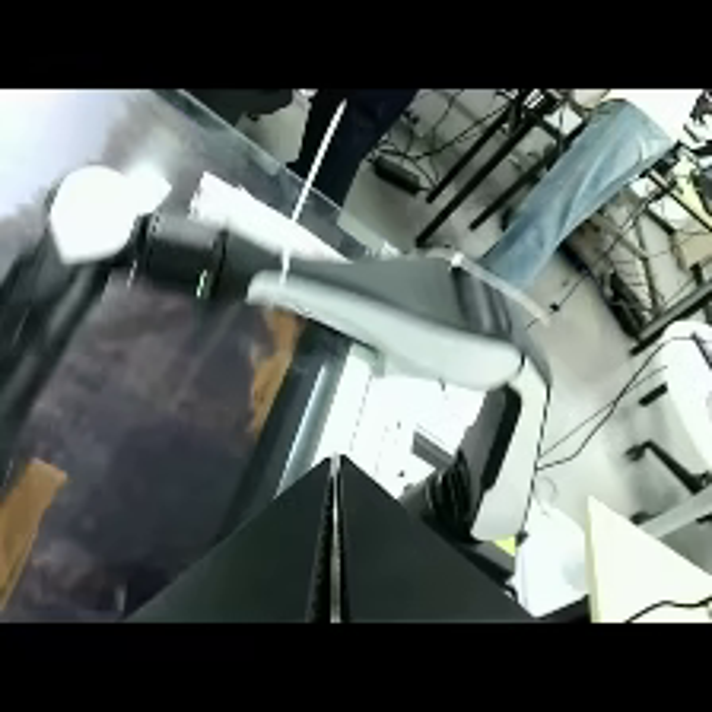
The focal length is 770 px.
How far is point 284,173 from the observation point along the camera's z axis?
3.794ft

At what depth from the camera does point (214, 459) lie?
2.538 ft

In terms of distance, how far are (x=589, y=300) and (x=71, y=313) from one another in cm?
304.2

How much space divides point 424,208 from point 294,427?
213.1cm

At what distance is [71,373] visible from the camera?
2.376 ft

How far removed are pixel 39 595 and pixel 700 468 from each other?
10.062 feet

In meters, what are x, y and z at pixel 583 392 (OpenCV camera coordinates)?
(0.953, 0.093, 2.891)

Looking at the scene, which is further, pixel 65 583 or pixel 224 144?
pixel 224 144

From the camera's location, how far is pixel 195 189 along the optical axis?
3.292 ft

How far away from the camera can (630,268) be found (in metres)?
3.856

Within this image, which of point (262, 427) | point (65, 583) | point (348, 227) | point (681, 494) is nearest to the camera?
point (65, 583)

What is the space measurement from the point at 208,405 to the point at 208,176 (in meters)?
0.366

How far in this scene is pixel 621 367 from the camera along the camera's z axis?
3.223 metres

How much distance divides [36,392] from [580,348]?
2721mm

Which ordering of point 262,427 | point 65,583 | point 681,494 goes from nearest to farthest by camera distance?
point 65,583 → point 262,427 → point 681,494

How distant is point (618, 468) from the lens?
2722 millimetres

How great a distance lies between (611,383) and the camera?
308.1cm

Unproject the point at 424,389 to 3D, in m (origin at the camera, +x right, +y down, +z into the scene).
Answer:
(0.128, 0.029, 1.052)

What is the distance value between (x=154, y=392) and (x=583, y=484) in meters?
2.055

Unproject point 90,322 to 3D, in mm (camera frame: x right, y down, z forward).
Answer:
(-244, -46, 773)

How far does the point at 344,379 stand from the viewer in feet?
3.165
